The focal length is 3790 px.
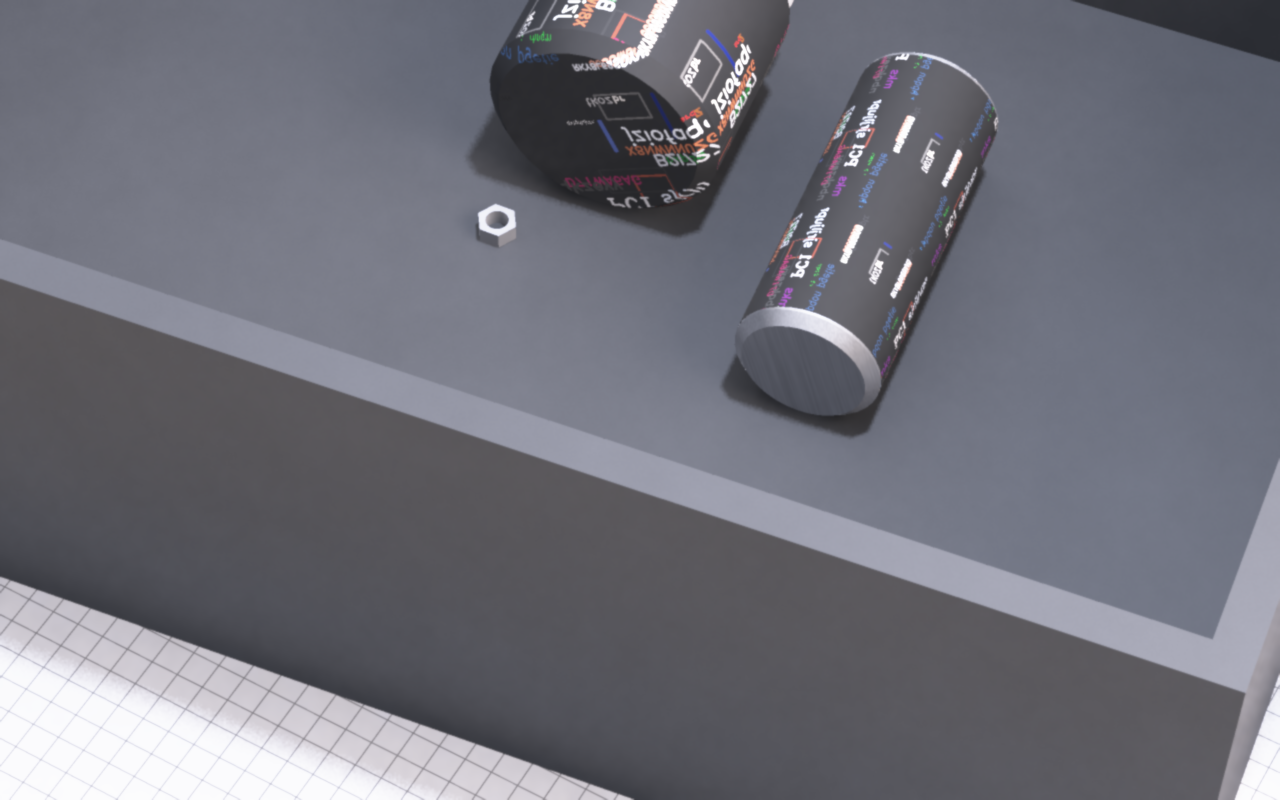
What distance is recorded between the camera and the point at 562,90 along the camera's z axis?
132.1 centimetres

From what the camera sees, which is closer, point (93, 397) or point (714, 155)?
point (93, 397)

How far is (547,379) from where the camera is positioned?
1.32 metres

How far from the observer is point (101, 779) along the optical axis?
122.3 centimetres

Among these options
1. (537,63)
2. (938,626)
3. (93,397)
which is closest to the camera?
(938,626)

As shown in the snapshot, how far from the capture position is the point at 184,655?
1252 mm

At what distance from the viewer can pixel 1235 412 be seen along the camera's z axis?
1.32m

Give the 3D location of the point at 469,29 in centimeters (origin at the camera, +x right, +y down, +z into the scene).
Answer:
(-6.4, -13.9, 141.9)

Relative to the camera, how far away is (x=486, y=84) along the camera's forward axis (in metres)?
1.40

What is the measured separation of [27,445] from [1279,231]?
0.46m

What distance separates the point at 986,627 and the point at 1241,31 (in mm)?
414

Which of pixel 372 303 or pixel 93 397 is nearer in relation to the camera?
pixel 93 397

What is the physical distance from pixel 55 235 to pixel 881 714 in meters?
0.39

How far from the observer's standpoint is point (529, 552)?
113.3 centimetres

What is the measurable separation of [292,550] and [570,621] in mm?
95

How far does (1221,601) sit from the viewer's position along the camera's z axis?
1268mm

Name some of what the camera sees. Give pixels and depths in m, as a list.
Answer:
- can [867,235]: 1.293 m

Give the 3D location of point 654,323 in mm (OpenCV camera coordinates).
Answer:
(5, -27, 1336)
